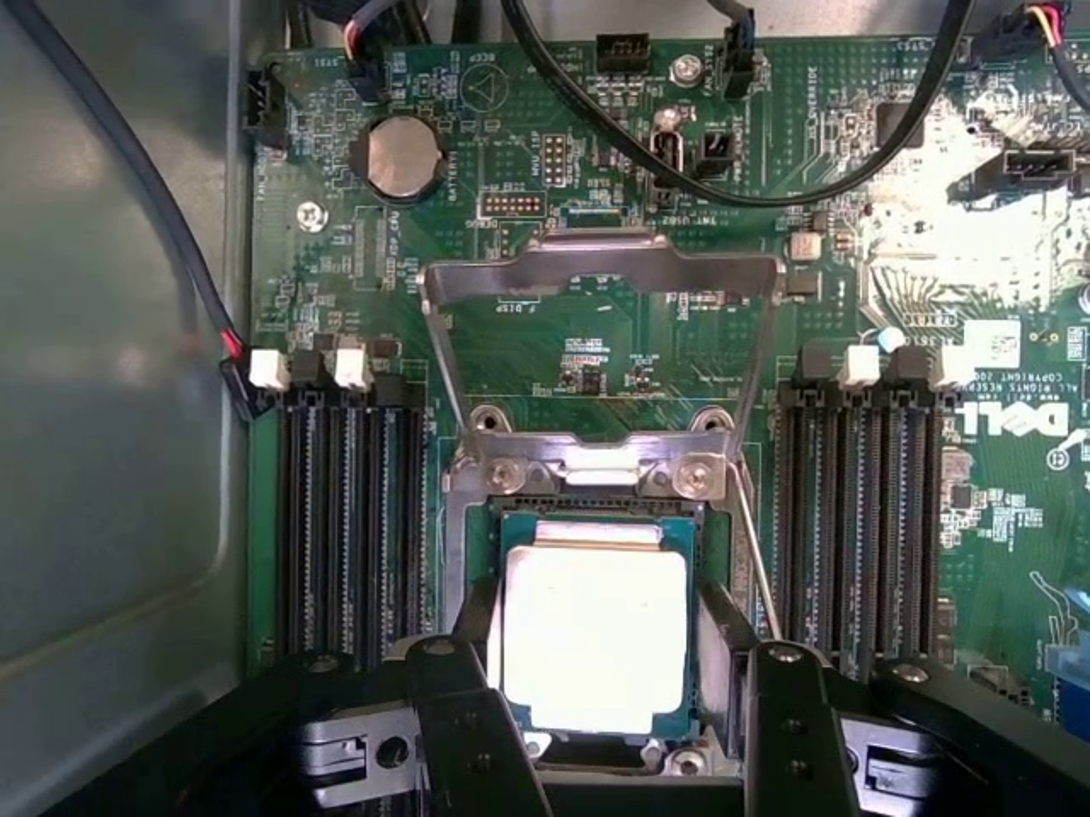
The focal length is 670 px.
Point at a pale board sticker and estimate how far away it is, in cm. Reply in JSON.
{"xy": [993, 341], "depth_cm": 16.0}
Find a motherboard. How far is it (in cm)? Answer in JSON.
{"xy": [959, 254], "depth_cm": 16.1}
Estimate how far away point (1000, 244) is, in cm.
16.0
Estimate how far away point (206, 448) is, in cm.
16.0
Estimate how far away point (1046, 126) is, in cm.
15.9
